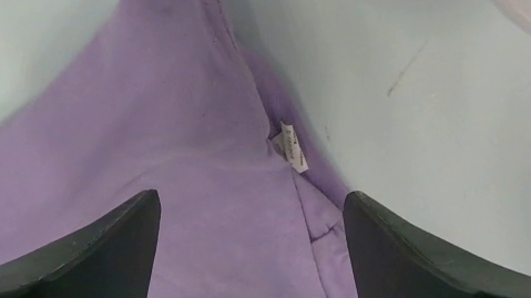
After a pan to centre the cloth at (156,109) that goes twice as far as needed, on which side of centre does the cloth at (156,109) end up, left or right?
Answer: right
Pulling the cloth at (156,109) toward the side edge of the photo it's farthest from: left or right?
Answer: right
